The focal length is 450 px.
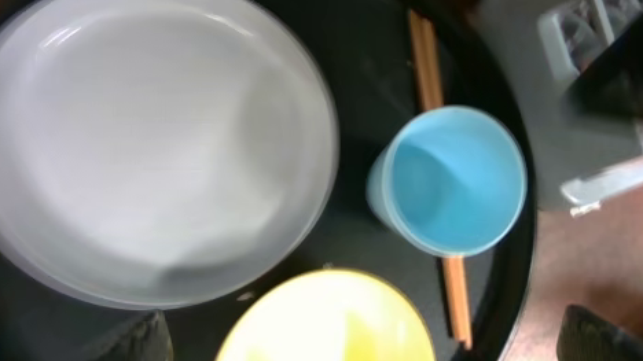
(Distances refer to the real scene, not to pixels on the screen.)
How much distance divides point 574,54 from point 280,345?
269 mm

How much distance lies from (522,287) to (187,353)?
0.227m

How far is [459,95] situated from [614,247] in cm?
19.6

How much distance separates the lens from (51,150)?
257mm

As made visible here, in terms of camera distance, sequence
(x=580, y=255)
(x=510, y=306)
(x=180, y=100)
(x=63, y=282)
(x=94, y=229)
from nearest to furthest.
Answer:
1. (x=63, y=282)
2. (x=94, y=229)
3. (x=180, y=100)
4. (x=510, y=306)
5. (x=580, y=255)

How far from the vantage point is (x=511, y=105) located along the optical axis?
0.333m

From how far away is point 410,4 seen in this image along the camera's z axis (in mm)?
334

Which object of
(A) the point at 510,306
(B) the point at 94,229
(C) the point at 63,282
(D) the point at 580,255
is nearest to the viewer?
(C) the point at 63,282

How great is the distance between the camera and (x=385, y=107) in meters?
0.320

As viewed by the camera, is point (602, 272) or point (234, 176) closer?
point (234, 176)

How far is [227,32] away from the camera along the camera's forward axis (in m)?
0.290

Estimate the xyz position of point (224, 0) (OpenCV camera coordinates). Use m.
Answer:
(-0.059, -0.111, 0.281)

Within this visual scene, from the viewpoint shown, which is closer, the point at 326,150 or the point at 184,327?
the point at 184,327

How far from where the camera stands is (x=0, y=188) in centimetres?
23.4

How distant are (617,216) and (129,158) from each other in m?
0.389

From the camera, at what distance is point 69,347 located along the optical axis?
0.247 meters

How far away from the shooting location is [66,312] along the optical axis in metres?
0.249

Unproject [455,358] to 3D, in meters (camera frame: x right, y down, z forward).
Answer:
(0.094, 0.125, 0.304)

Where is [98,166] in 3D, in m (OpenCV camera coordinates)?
(-0.124, -0.008, 0.262)

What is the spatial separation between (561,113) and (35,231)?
32.8 cm

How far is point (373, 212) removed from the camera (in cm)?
30.3

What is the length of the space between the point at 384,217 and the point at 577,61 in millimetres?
171

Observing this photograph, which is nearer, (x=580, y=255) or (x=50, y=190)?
(x=50, y=190)
